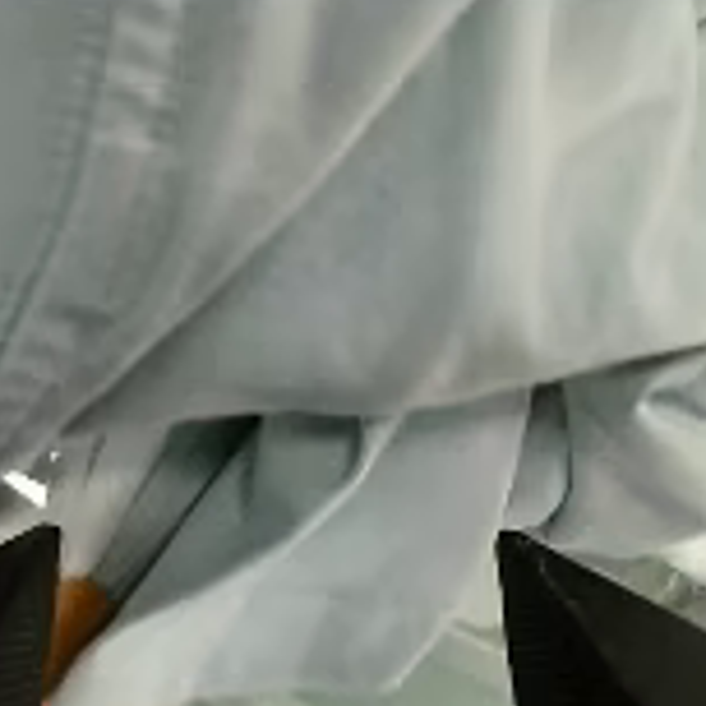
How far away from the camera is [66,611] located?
19.0cm

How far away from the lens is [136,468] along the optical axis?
0.19 meters

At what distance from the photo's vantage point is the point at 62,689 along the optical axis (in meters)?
0.19

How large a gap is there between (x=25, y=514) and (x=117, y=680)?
0.158 feet

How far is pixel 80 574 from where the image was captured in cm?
18.9

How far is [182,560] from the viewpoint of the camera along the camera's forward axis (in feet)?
0.67

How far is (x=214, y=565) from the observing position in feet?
0.67

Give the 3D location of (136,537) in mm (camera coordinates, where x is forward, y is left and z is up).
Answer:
(199, 39, -34)

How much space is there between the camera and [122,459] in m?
0.19

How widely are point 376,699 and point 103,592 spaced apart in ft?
0.43

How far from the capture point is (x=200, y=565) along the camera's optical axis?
20.5 centimetres

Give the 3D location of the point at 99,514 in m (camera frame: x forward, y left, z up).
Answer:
(0.188, 0.044, -0.028)

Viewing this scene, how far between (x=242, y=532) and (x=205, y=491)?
1.1 cm

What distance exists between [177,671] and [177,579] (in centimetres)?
2.2

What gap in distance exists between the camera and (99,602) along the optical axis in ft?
0.65

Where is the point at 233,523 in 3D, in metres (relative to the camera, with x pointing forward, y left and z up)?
(0.208, 0.023, -0.032)
